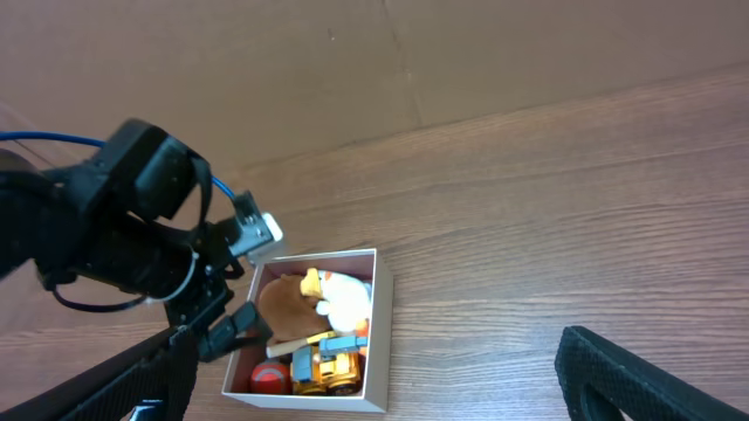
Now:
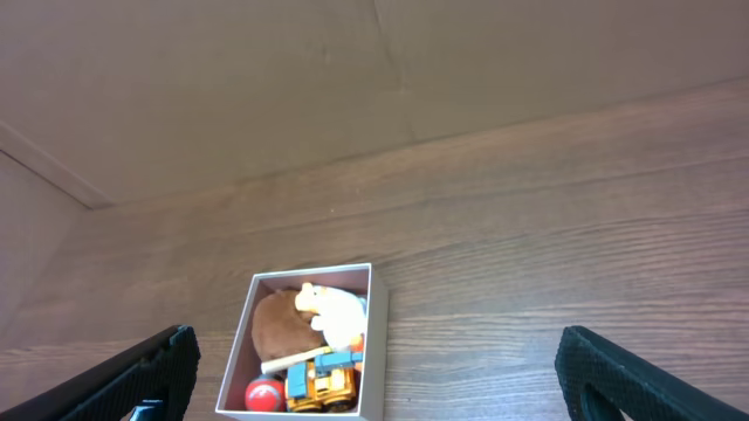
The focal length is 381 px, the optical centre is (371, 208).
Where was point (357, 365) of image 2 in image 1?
[362, 349]
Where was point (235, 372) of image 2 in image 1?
[241, 356]
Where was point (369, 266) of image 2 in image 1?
[374, 251]
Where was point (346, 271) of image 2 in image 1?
[351, 257]
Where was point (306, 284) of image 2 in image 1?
[310, 269]
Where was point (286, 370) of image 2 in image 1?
[291, 354]
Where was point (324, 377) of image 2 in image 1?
[329, 361]
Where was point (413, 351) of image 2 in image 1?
[418, 336]
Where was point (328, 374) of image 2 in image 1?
[333, 358]
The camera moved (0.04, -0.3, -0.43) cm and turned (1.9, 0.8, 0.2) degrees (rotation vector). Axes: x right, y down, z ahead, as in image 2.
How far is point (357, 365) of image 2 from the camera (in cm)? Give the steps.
Same point in image 1: (362, 349)
Lens distortion: small
With the camera's turn undone = (362, 349) rotated by (-1.9, -0.8, -0.2) degrees = (357, 364)
Parallax in y = 364 − 365 = -1 px, too small to triangulate
Depth by eye ≈ 47.7 cm
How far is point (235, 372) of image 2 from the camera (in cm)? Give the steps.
Same point in image 1: (241, 356)
Lens distortion: small
With the camera's turn undone = (241, 356) rotated by (-1.9, -0.8, -0.2) degrees = (234, 372)
Parallax in x = 234 − 235 = -1 px, too small to triangulate
Depth by eye ≈ 51.2 cm
